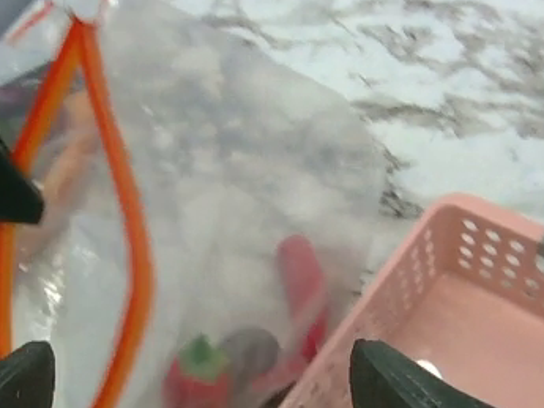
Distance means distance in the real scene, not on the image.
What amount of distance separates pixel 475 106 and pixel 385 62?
0.091m

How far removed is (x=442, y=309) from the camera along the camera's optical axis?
0.428 meters

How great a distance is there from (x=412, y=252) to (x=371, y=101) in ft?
0.666

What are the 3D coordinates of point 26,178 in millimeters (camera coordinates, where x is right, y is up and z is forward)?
(-116, 12, 288)

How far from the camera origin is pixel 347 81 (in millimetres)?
563

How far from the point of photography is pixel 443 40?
56.3cm

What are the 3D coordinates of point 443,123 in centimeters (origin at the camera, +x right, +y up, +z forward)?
(13.6, 6.3, 51.5)

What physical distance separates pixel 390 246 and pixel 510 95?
162 mm

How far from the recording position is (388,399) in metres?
0.114

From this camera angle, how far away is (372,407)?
12.5 cm

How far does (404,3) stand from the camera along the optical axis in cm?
59.8

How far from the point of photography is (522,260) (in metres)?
0.372

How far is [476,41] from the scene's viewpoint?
0.553 metres

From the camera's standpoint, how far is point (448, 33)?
1.852 ft

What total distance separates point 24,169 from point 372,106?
1.077ft

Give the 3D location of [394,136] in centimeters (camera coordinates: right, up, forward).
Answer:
(9.8, 5.3, 51.9)
